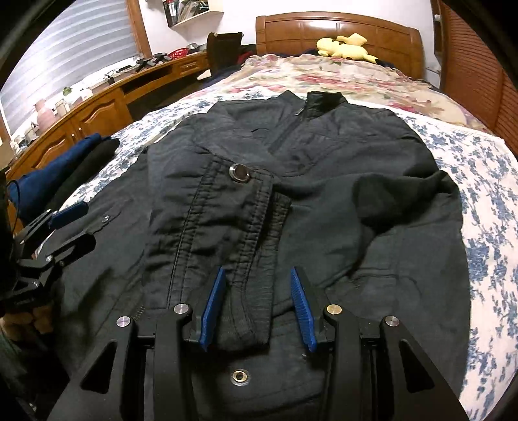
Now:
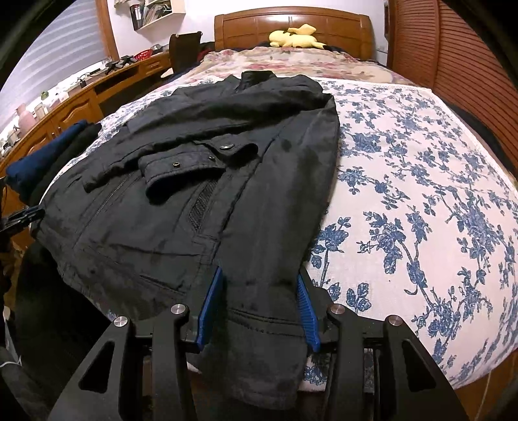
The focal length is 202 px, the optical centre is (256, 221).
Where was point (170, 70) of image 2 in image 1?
[207, 72]
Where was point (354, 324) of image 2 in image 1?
on the gripper
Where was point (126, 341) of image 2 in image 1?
on the gripper
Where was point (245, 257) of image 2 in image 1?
out of view
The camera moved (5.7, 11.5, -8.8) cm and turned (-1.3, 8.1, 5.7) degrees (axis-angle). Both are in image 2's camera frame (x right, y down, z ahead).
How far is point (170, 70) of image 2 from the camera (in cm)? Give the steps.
In image 1: (207, 72)
Lens distortion: too large to triangulate
Estimated depth ≈ 101.1 cm
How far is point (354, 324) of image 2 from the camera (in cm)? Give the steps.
In image 1: it moves with the camera, so can't triangulate
Estimated depth ≈ 6.2 cm
